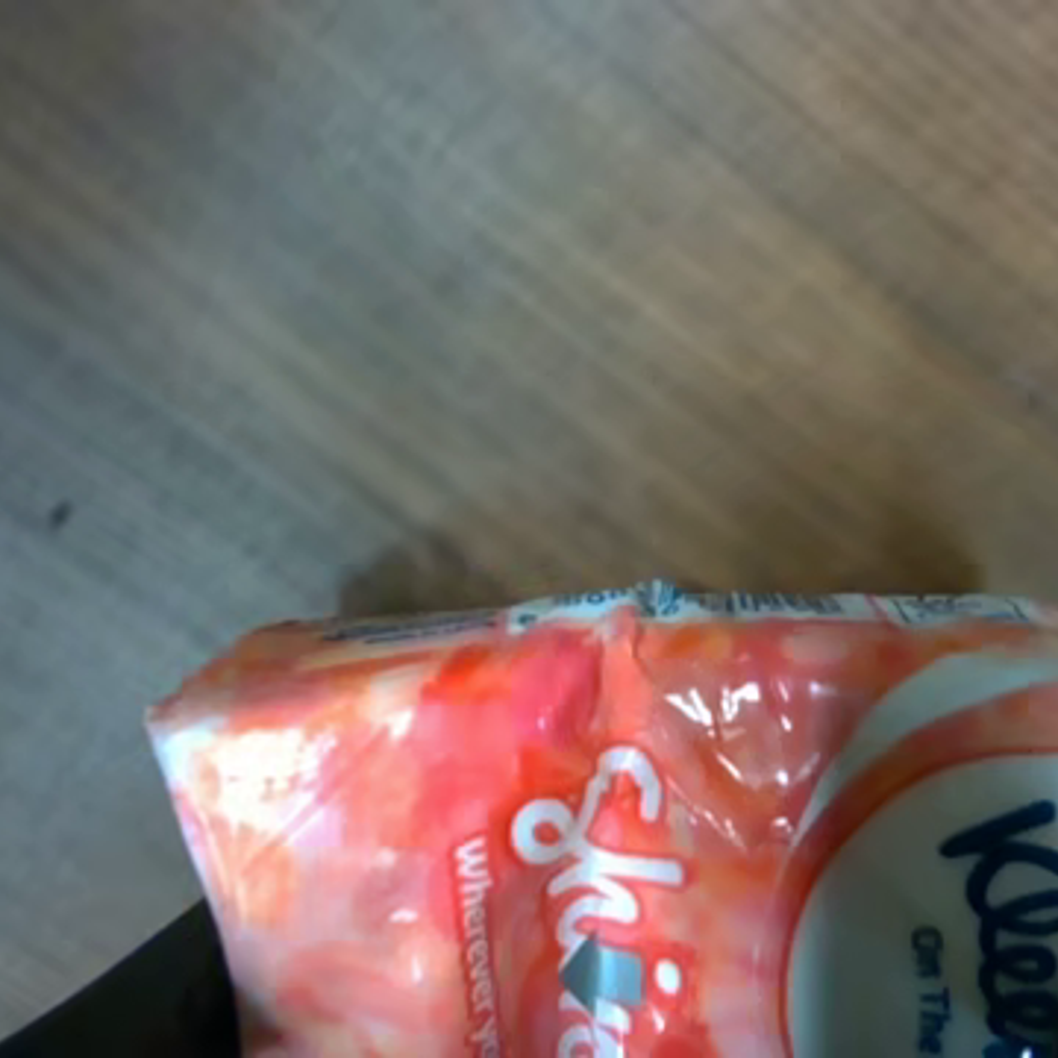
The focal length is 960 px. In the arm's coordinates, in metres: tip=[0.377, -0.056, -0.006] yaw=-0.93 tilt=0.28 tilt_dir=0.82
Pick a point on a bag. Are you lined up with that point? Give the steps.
Bag: pixel (662, 821)
Where the gripper would land: (645, 868)
Offset right in the picture ≈ 0.002 m
Offset up in the picture ≈ 0.018 m
Picture right, in the arm's axes = (cos(yaw), sin(yaw)) = (cos(-0.93), sin(-0.93)) = (0.598, -0.802)
Picture up, in the arm's axes = (-sin(yaw), cos(yaw)) = (0.802, 0.598)
Move = offset right · picture right + offset up · picture up = 0.002 · (0.598, -0.802) + 0.018 · (0.802, 0.598) = (0.016, 0.009) m
Target = tip + move = (0.377, -0.056) + (0.016, 0.009) = (0.393, -0.047) m
Distance to move = √(0.016² + 0.009²) = 0.018 m
Lined up (within 0.02 m)? 0.018 < 0.02, so yes
